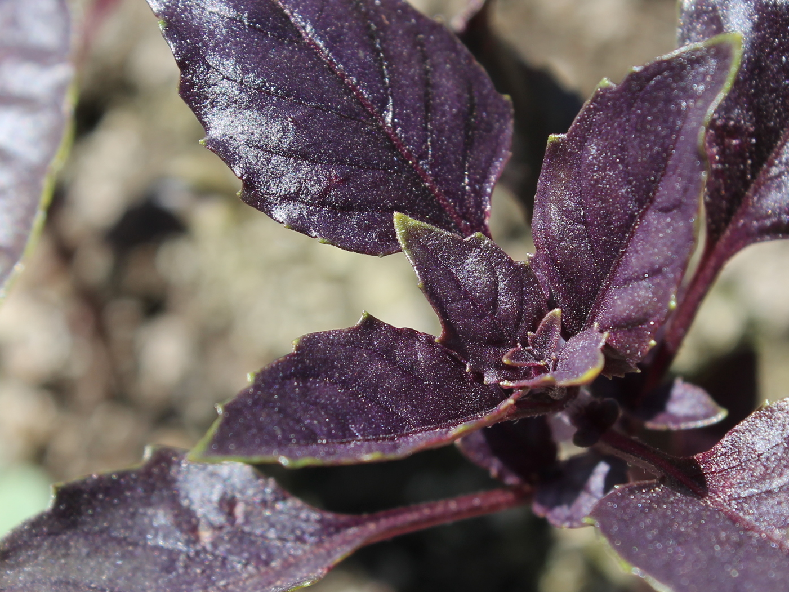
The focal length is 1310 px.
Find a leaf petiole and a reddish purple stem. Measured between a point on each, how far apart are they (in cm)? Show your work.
Leaf petiole: pixel (654, 460), depth: about 9.9 cm
Reddish purple stem: pixel (446, 511), depth: about 10.8 cm
Offset across the image: about 1.7 cm
Depth offset = 10.8 - 9.9 = 0.9 cm
Straight-line distance = sqrt(offset across the image^2 + depth offset^2) = sqrt(1.7^2 + 0.9^2) = 1.9 cm
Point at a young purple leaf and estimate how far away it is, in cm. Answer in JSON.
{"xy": [153, 563], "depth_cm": 10.1}
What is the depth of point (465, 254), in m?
0.096
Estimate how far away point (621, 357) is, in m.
0.097
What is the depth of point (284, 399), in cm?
8.6
